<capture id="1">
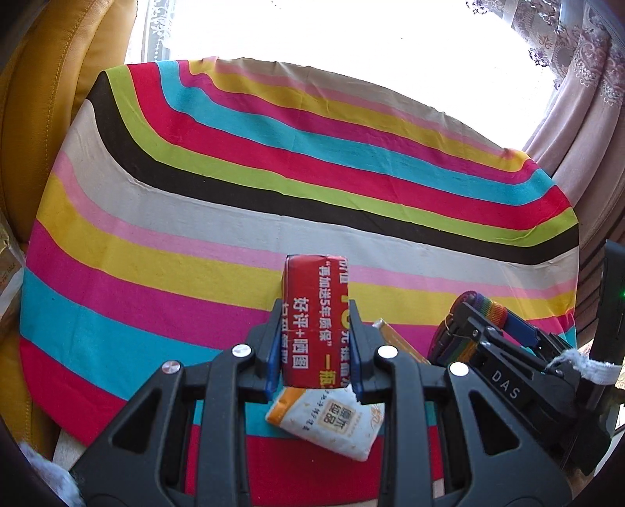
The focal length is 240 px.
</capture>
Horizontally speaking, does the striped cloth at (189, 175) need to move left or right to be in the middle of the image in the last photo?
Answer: right
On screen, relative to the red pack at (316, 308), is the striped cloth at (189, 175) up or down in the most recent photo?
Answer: up
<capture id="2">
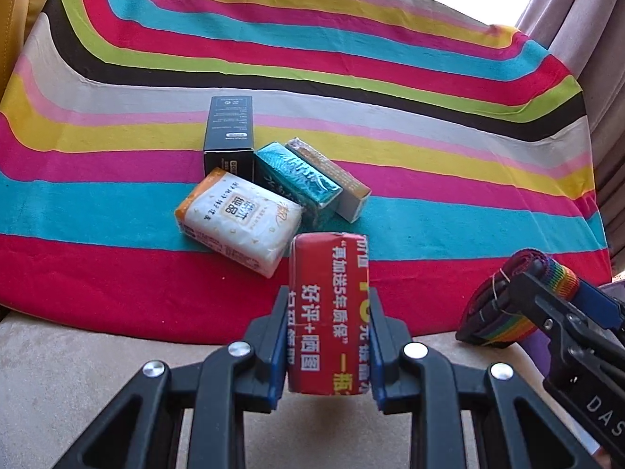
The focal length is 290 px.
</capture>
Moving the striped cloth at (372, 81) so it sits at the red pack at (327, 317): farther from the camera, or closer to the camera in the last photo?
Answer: closer
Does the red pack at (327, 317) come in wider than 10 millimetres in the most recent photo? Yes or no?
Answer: Yes.
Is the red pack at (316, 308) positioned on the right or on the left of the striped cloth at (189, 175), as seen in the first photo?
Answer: right
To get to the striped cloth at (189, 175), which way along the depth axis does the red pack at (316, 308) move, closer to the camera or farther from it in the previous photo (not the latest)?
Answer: farther
